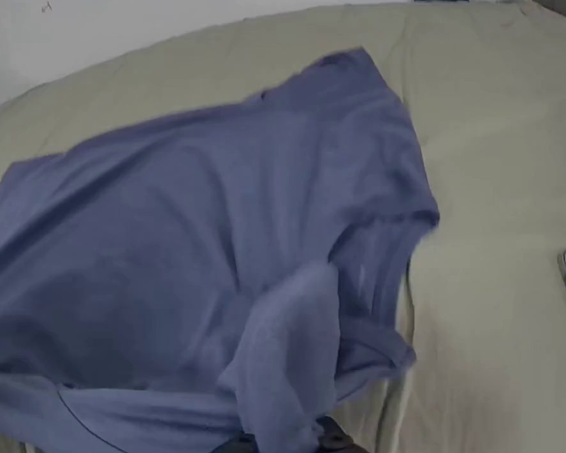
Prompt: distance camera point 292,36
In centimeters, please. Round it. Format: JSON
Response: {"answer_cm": 72}

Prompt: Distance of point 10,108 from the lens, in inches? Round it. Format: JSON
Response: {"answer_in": 41}

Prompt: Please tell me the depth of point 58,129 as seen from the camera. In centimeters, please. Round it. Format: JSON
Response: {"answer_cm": 68}

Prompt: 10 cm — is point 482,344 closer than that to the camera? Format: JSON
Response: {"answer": false}

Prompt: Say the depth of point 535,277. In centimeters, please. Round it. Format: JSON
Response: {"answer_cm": 24}

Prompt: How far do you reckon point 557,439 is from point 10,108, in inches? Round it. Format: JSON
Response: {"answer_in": 62}

